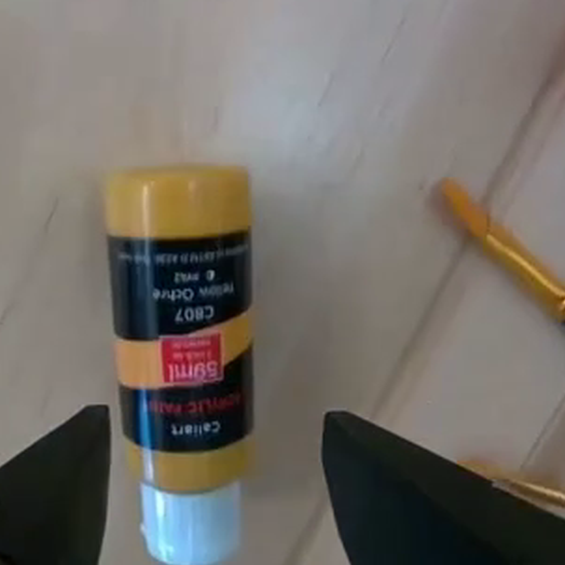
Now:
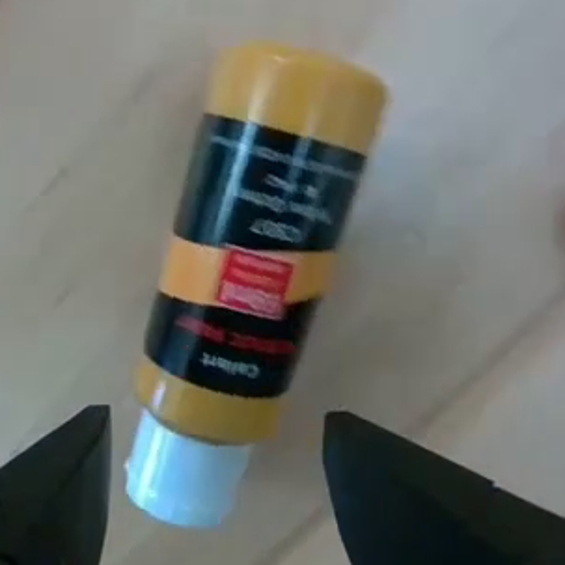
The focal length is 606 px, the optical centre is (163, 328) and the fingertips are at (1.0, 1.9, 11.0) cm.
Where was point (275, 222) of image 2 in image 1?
[192, 308]
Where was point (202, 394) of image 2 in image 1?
[180, 458]
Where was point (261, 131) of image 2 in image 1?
[156, 243]
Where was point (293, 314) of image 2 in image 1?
[233, 370]
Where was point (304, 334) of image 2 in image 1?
[249, 379]
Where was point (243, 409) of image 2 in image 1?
[218, 458]
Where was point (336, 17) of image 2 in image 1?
[190, 112]
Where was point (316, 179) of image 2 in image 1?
[212, 265]
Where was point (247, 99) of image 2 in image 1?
[135, 221]
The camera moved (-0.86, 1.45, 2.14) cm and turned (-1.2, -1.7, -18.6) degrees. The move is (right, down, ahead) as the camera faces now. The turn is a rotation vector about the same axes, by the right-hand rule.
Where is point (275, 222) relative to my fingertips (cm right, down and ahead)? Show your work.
In image 1: (192, 308)
Lens distortion: small
With the camera's turn undone = (192, 308) rotated by (1.2, 1.7, 18.6) degrees = (217, 309)
Disparity in y = 309 - 222 = 87 px
Pixels from centre = 309 - 328 = -19 px
Depth = (focal length * move down - pixels from centre * move ahead) / disparity = (606 * 1.45 - (-19) * 2.14) / 87 = (878.7 - (-40.66)) / 87 = 919.36 / 87 = 10.6 cm
Right of the camera = (x - centre x) * depth / focal length = (275 - 163) * 10.6 / 606 = 2.0 cm
Down from the camera = (y - centre y) * depth / focal length = (222 - 328) * 10.6 / 606 = -1.9 cm
From the fingertips = (right, down, depth) - fingertips = (2.0, -1.9, 10.6) - (1.0, 1.9, 11.0) = (1.0, -3.8, -0.4) cm
Would closing now pinch that exact spot? no
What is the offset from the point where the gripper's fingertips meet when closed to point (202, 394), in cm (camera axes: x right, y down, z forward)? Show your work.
In image 1: (180, 458)
Lens distortion: small
With the camera's turn undone = (180, 458) rotated by (1.2, 1.7, 18.6) degrees = (157, 447)
Disparity in y = 447 - 394 = 53 px
Pixels from centre = 447 - 328 = 119 px
Depth = (focal length * move down - pixels from centre * move ahead) / disparity = (606 * 1.45 - 119 * 2.14) / 53 = (878.7 - 254.66) / 53 = 624.04 / 53 = 11.8 cm
Right of the camera = (x - centre x) * depth / focal length = (202 - 163) * 11.8 / 606 = 0.8 cm
Down from the camera = (y - centre y) * depth / focal length = (394 - 328) * 11.8 / 606 = 1.3 cm
From the fingertips = (right, down, depth) - fingertips = (0.8, 1.3, 11.8) - (1.0, 1.9, 11.0) = (-0.2, -0.6, 0.8) cm
Would closing now pinch that exact spot? maybe
